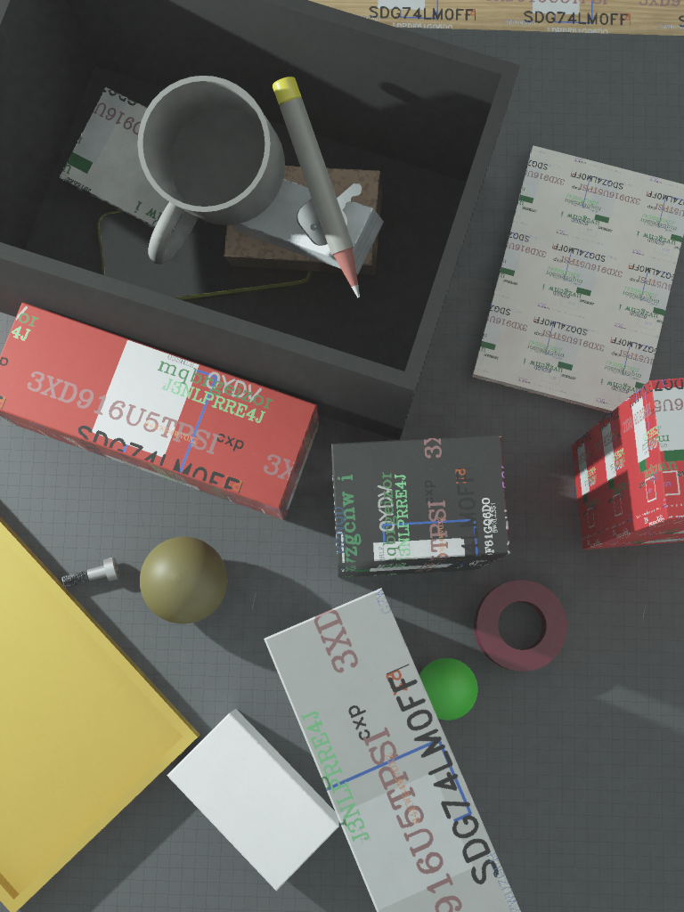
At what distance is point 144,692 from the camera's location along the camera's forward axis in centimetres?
78.6

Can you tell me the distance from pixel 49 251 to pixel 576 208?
1.218 feet

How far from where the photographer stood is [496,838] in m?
0.790

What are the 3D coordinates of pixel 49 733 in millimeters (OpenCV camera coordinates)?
(-193, 183, 796)

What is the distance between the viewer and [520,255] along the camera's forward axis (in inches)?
33.05

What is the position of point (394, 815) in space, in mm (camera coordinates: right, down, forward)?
(22, 154, 514)

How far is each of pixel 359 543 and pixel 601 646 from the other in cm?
24.0

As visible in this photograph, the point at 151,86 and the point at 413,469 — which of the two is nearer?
the point at 413,469

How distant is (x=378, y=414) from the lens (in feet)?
2.496

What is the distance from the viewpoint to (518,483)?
825 mm

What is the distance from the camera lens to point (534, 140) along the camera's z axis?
86.2cm

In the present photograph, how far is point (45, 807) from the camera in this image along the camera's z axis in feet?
2.589

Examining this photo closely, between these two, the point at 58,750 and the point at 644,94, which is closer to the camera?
the point at 58,750

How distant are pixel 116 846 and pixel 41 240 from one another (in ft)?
1.365

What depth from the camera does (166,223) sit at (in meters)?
0.703

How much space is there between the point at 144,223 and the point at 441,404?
0.780 ft

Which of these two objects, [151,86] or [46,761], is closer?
[46,761]
